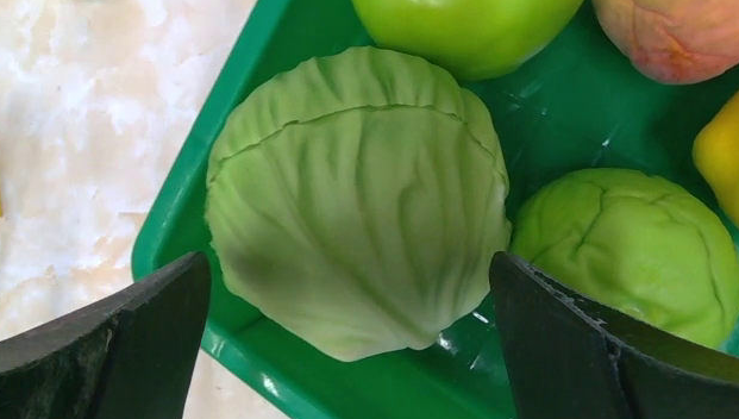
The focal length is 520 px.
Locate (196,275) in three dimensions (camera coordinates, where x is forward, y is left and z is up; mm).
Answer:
(134, 45, -17)

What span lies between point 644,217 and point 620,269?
16 millimetres

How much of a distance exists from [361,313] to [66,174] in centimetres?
21.3

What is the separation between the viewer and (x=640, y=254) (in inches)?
5.23

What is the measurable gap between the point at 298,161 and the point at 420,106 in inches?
1.36

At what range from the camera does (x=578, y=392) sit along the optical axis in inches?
3.60

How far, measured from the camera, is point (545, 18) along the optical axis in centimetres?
14.5

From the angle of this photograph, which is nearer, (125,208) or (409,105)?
(409,105)

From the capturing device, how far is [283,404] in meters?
0.168

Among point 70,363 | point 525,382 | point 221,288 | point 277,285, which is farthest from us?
point 221,288

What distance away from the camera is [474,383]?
0.694ft

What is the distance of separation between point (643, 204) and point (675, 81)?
0.161ft

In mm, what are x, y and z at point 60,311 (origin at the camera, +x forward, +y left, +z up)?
(275, 167, -55)

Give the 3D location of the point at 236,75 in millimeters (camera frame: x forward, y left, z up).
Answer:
(170, 45, 45)

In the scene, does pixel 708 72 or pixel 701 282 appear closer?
pixel 701 282

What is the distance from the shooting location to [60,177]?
0.895 ft

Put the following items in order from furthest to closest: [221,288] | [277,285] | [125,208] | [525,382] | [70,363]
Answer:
1. [125,208]
2. [221,288]
3. [277,285]
4. [525,382]
5. [70,363]

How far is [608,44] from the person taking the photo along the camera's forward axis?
193 mm

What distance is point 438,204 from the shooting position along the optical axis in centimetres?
13.1

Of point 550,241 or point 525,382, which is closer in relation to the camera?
point 525,382

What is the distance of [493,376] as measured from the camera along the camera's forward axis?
0.209 meters

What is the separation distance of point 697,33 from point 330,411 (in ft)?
0.513

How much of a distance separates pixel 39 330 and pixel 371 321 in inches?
3.11
